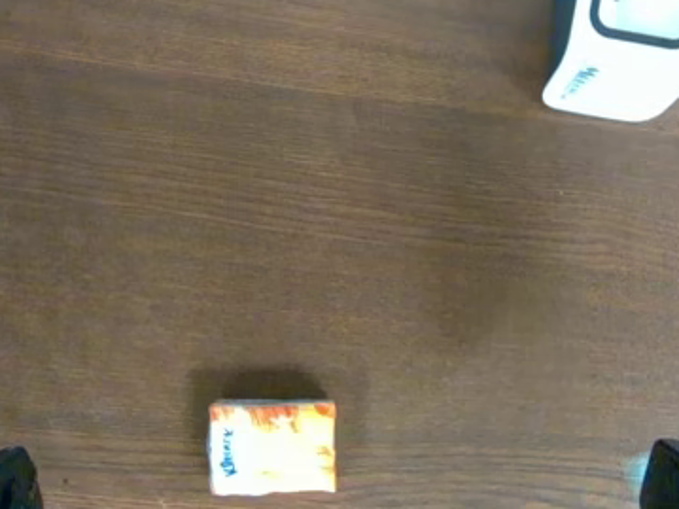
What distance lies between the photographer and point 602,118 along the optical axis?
45.5 cm

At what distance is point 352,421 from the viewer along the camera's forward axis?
39.4 centimetres

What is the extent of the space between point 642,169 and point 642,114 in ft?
0.130

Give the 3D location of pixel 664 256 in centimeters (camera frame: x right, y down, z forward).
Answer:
(23.4, 0.1, 43.6)

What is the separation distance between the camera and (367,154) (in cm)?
43.4

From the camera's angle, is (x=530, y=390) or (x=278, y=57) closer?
(x=530, y=390)

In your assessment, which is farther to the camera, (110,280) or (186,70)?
(186,70)

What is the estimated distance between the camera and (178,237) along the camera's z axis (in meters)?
0.411

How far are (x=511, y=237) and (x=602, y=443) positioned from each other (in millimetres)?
151

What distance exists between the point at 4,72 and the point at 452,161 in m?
0.318

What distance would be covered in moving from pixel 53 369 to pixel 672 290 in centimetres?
42.1

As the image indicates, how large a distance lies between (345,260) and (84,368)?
0.593 feet

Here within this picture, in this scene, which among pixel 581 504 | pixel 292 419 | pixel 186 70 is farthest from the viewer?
pixel 186 70

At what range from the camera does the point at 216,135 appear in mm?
428

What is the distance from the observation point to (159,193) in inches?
16.38

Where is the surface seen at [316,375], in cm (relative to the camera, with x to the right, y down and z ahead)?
(-1.5, 7.9, 39.9)

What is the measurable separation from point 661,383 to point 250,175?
31.6 cm

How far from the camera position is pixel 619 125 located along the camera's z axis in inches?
17.90

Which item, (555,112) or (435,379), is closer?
(435,379)

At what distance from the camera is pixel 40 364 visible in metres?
0.386

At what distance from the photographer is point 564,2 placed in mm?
431

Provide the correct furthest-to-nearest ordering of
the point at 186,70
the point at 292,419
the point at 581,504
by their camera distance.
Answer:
1. the point at 186,70
2. the point at 581,504
3. the point at 292,419

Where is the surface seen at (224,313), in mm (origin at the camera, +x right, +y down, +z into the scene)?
(-75, 38, 403)
